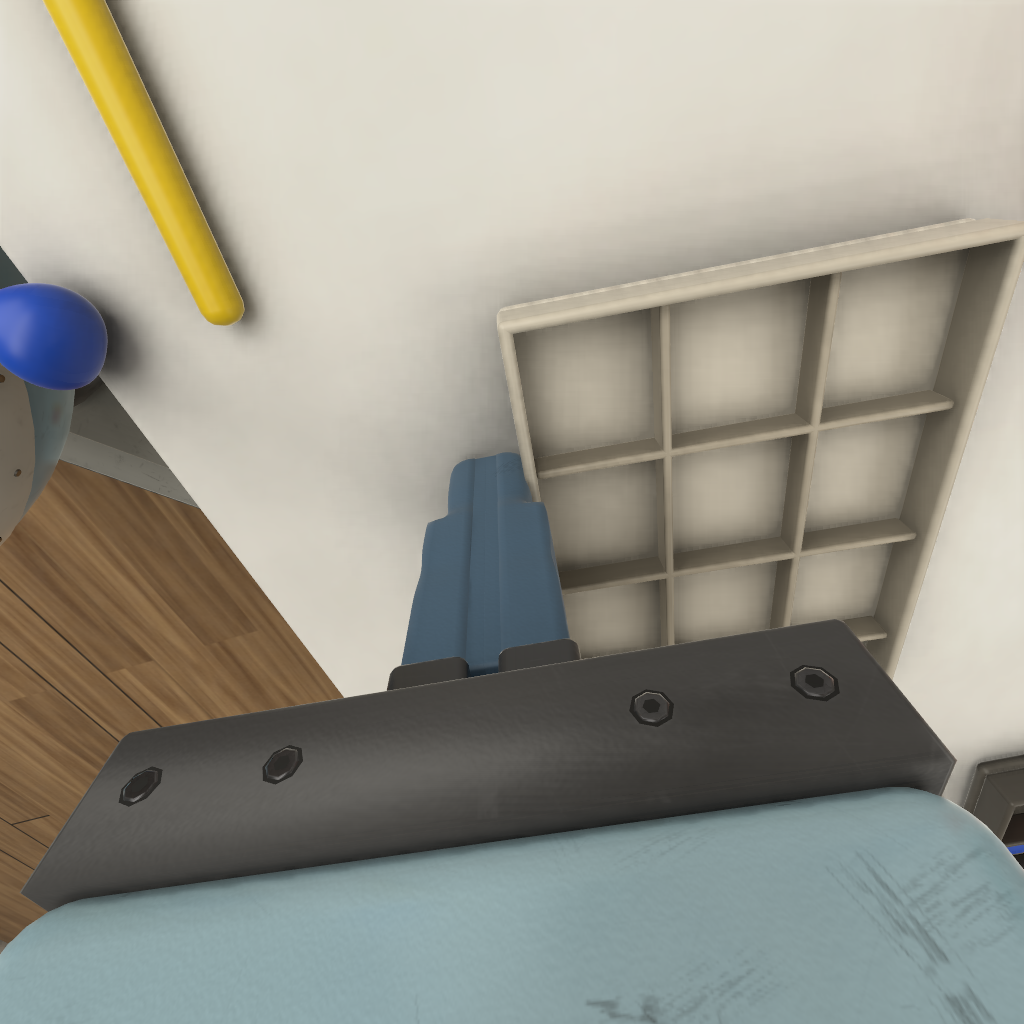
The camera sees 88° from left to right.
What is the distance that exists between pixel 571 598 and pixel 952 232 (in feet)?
0.42

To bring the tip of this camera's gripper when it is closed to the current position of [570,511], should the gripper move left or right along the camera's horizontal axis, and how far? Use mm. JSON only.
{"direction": "right", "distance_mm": 21}

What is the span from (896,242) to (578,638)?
134 millimetres

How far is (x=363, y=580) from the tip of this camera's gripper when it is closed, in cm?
5.3

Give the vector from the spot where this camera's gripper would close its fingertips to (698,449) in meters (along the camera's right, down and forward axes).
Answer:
(0.052, -0.012, -0.020)

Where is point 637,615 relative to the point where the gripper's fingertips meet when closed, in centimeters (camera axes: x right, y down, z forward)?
(4.6, 3.8, 2.2)

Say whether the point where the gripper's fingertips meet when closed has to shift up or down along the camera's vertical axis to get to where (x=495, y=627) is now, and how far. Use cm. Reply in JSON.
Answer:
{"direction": "down", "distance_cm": 2.3}

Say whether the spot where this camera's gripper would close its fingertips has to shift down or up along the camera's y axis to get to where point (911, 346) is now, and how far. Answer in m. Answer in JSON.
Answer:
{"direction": "up", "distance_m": 0.037}

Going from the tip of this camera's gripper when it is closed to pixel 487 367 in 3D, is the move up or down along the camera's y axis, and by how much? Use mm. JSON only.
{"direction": "up", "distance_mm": 33}

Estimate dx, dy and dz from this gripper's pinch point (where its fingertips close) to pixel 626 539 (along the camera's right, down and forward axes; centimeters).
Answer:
(3.9, 1.2, 0.5)

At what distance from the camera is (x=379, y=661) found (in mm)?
189

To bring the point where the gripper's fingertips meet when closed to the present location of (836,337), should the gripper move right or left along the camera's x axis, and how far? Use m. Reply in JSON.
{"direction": "right", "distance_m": 0.084}

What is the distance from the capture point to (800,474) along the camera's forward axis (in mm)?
141

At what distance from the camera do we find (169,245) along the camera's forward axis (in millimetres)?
110

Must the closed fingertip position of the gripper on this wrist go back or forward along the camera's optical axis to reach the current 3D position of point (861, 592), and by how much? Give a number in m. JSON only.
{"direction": "forward", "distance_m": 0.020}

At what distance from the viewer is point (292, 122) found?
0.11 m

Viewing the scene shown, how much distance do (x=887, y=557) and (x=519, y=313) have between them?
139mm

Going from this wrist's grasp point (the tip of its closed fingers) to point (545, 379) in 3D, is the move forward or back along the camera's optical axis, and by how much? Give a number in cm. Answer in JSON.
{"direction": "back", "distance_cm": 2.2}

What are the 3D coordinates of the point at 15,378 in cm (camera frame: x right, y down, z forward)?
(-39.1, -10.5, 41.7)

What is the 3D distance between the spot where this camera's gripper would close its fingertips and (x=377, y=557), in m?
0.04
